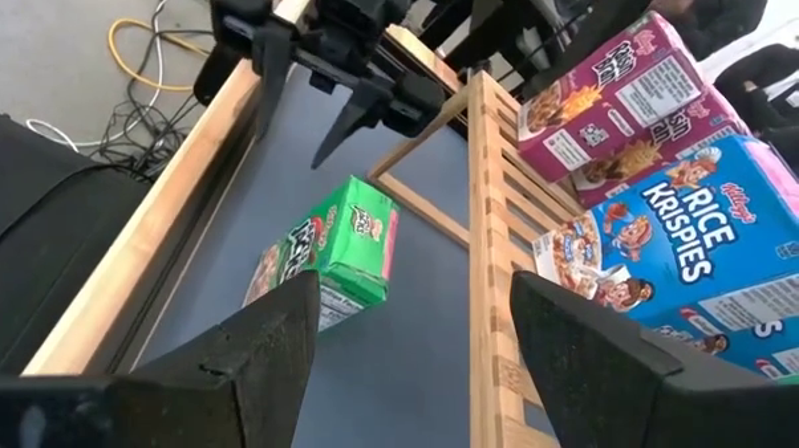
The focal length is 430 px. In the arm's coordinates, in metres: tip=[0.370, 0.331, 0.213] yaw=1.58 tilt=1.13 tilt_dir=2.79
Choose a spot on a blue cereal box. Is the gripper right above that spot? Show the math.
Blue cereal box: at (685, 244)
Going straight down, the gripper lands at: (179, 429)
Error right in the image ≈ 0.148 m
Error up in the image ≈ 0.059 m
Image right, in the arm's axes = (cos(yaw), sin(yaw)) = (cos(1.58), sin(1.58)) = (-0.009, 1.000)
Image up, in the arm's axes = (-sin(yaw), cos(yaw)) = (-1.000, -0.009)
Move = error right × image right + error up × image up = 0.148 × (-0.009, 1.000) + 0.059 × (-1.000, -0.009) = (-0.060, 0.147) m
Goal = tip + move = (0.370, 0.331) + (-0.060, 0.147) = (0.310, 0.478) m
Length of the move = √((-0.060)² + 0.147²) = 0.159 m
Lined up (within 0.02 m)? 0.159 ≥ 0.02, so no
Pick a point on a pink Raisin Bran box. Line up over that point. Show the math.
Pink Raisin Bran box: at (635, 81)
Going straight down, the gripper lands at: (179, 429)
Error right in the image ≈ 0.167 m
Error up in the image ≈ 0.186 m
Image right, in the arm's axes = (cos(yaw), sin(yaw)) = (cos(1.58), sin(1.58)) = (-0.009, 1.000)
Image up, in the arm's axes = (-sin(yaw), cos(yaw)) = (-1.000, -0.009)
Move = error right × image right + error up × image up = 0.167 × (-0.009, 1.000) + 0.186 × (-1.000, -0.009) = (-0.188, 0.165) m
Goal = tip + move = (0.370, 0.331) + (-0.188, 0.165) = (0.182, 0.496) m
Length of the move = √((-0.188)² + 0.165²) = 0.250 m
Lined up before moving (within 0.02 m)? 0.250 ≥ 0.02, so no
